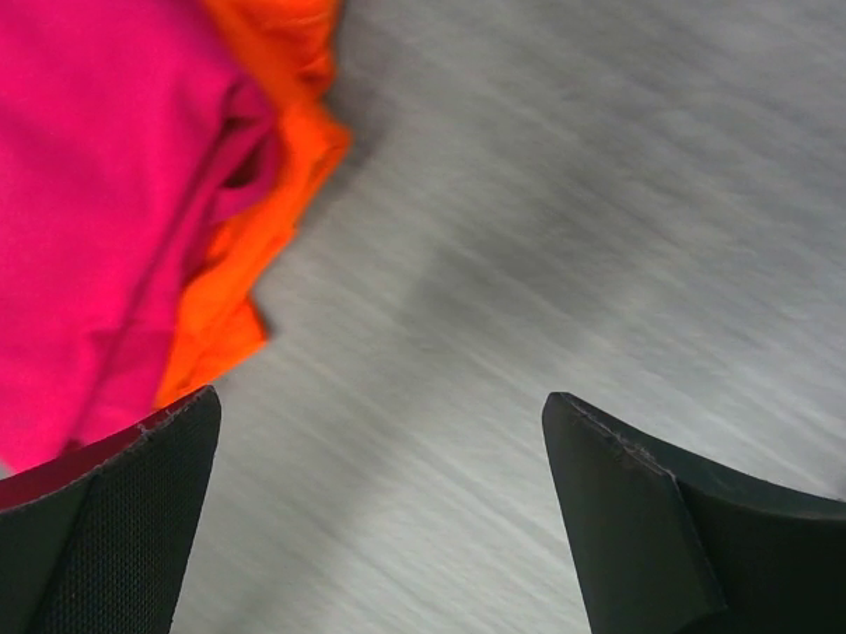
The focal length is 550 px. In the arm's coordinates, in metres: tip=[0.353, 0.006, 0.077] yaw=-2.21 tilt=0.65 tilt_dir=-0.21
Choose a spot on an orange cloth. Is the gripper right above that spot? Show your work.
Orange cloth: at (280, 38)
Going straight down, the gripper lands at: (438, 341)
Error right in the picture ~ -0.051 m
Error up in the picture ~ 0.103 m
Picture right, in the arm's axes = (cos(yaw), sin(yaw)) = (cos(-2.21), sin(-2.21)) = (-0.597, -0.803)
Picture up, in the arm's axes = (-sin(yaw), cos(yaw)) = (0.803, -0.597)
Move = error right * picture right + error up * picture up = -0.051 * (-0.597, -0.803) + 0.103 * (0.803, -0.597) = (0.113, -0.021) m
Goal = tip + move = (0.353, 0.006) + (0.113, -0.021) = (0.466, -0.015) m
Length of the move = sqrt(0.113**2 + (-0.021)**2) = 0.115 m
Lined up (within 0.02 m)? 0.115 >= 0.02, so no
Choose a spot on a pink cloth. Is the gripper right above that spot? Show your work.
Pink cloth: at (112, 132)
Going straight down, the gripper lands at: (438, 341)
Error right in the picture ~ -0.088 m
Error up in the picture ~ 0.072 m
Picture right, in the arm's axes = (cos(yaw), sin(yaw)) = (cos(-2.21), sin(-2.21)) = (-0.597, -0.803)
Picture up, in the arm's axes = (-sin(yaw), cos(yaw)) = (0.803, -0.597)
Move = error right * picture right + error up * picture up = -0.088 * (-0.597, -0.803) + 0.072 * (0.803, -0.597) = (0.110, 0.028) m
Goal = tip + move = (0.353, 0.006) + (0.110, 0.028) = (0.463, 0.034) m
Length of the move = sqrt(0.110**2 + 0.028**2) = 0.114 m
Lined up (within 0.02 m)? 0.114 >= 0.02, so no
